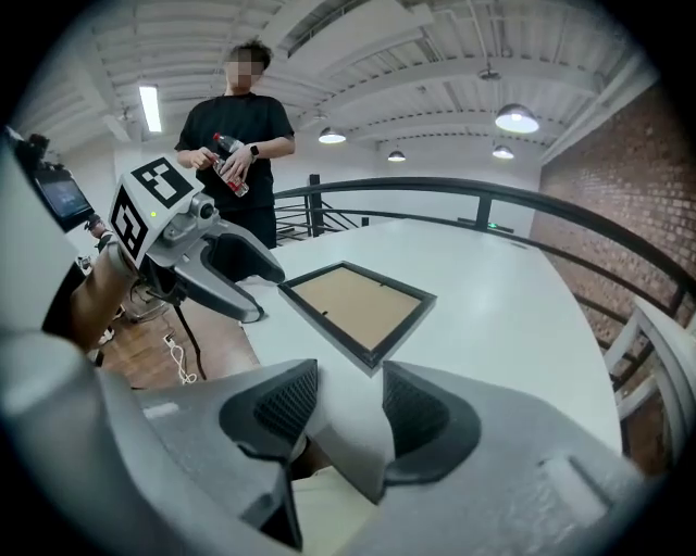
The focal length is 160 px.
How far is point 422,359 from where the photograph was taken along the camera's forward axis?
0.128 meters

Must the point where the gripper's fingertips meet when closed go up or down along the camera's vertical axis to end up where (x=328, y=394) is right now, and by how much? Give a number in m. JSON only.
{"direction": "down", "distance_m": 0.032}

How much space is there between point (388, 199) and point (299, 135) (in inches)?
139.31

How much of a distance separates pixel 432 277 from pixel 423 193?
5760 mm

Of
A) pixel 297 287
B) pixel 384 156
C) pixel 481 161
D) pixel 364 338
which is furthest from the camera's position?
pixel 384 156

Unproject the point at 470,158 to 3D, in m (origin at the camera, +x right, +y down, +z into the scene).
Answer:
(3.584, -3.563, 3.567)

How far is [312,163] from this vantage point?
3792 millimetres

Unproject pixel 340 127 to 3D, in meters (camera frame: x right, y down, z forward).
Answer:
(-0.252, -4.342, 3.756)

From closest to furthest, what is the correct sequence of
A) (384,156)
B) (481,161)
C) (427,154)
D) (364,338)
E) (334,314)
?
(364,338) < (334,314) < (481,161) < (427,154) < (384,156)

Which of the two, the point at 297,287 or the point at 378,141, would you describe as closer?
the point at 297,287

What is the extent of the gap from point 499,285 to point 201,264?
403 mm

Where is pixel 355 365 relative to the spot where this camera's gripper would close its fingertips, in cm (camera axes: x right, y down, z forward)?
(1.1, 1.8, 1.6)

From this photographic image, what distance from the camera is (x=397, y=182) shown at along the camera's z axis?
881mm

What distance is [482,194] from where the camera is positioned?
24.01 inches

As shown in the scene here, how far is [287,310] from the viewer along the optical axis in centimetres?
18.7

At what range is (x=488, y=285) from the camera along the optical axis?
0.217m

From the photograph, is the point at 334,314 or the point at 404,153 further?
the point at 404,153

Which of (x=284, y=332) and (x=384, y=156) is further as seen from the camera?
(x=384, y=156)

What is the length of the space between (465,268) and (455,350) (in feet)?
0.694

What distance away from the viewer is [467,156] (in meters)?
3.607

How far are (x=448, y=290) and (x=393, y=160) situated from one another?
17.173ft

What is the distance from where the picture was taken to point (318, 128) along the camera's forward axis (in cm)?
342.5

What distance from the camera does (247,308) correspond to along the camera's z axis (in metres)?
0.144

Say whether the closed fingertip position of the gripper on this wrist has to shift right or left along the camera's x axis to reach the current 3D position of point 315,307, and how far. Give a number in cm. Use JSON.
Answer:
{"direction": "left", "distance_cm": 3.1}

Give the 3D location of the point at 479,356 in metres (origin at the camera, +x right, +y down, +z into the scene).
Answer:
(0.114, 0.070, 0.114)

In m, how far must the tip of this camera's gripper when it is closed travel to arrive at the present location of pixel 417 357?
0.068

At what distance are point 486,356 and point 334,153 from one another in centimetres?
542.5
